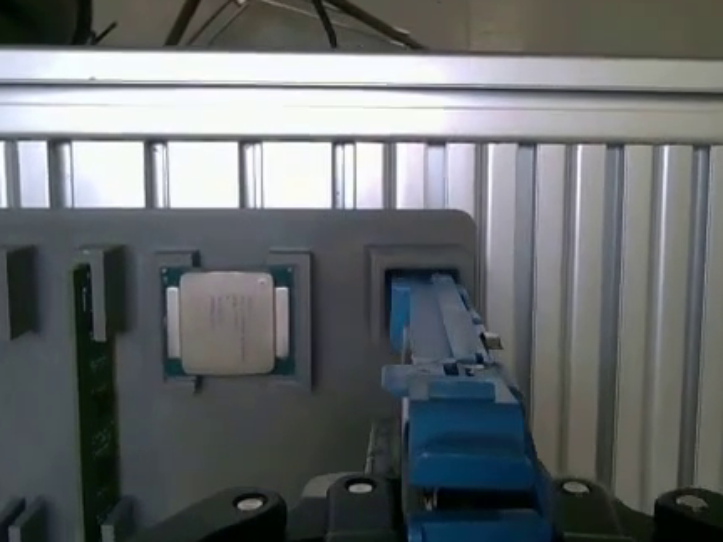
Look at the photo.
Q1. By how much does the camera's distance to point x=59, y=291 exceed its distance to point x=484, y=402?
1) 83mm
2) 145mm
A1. 2) 145mm

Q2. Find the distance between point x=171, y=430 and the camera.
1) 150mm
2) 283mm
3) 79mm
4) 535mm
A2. 2) 283mm

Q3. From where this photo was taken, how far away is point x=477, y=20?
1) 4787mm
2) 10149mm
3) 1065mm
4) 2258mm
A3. 3) 1065mm

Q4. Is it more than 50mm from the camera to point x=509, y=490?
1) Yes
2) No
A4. 1) Yes

